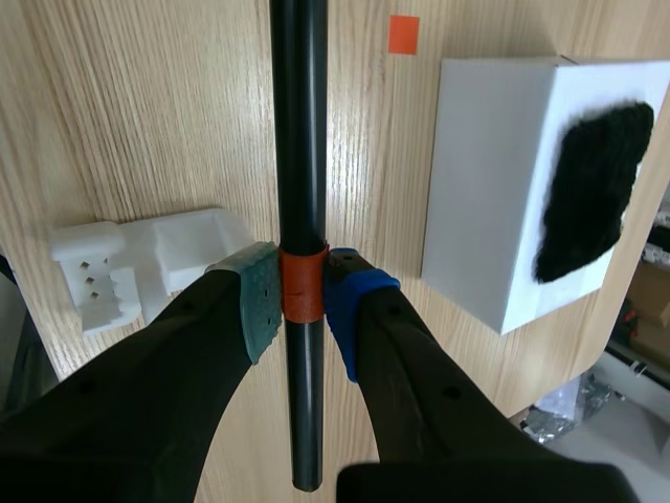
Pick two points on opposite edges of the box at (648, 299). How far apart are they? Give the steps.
Physical size ≈ 26.9 cm
Edge pixels: (648, 264), (648, 320)
Size in pixels = 320 - 264 = 56 px
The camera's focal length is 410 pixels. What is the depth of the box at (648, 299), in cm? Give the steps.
Depth = focal length · physical size / size in pixels = 410 · 26.9 / 56 = 196.9 cm
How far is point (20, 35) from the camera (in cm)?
14.9
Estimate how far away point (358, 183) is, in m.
0.25
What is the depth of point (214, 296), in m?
0.09
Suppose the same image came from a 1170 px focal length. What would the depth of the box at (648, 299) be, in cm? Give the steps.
Depth = focal length · physical size / size in pixels = 1170 · 26.9 / 56 = 562.0 cm
